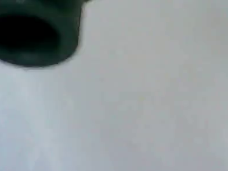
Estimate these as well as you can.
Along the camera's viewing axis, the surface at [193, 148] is 0.211 m out.
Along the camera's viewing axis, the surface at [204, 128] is 0.206 m out.
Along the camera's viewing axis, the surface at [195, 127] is 0.208 m out.
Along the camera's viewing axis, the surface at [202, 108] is 0.204 m out.
